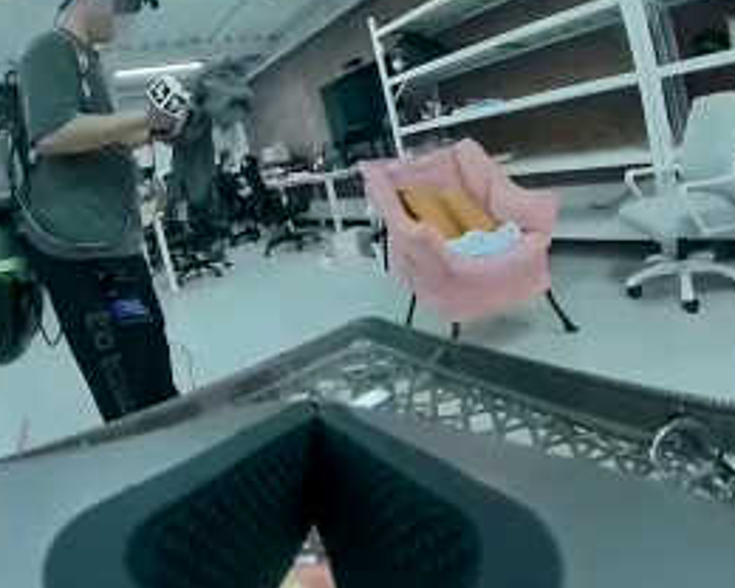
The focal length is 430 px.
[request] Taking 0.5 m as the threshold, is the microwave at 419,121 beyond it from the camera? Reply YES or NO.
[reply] There isn't a microwave in this view.
[request] At which pixel can you see a person, and how far away, in m?
[reply] 89,210, 0.78 m
